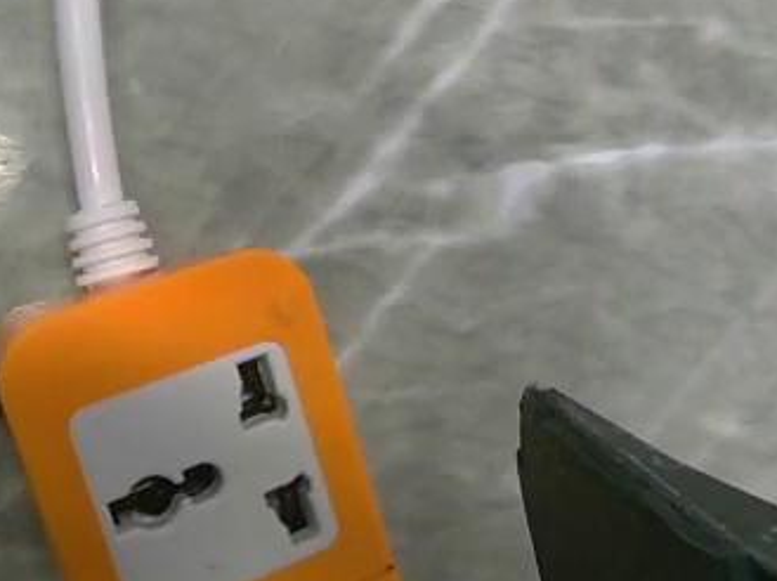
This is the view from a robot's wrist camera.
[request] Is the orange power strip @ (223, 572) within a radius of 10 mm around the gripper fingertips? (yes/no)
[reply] No
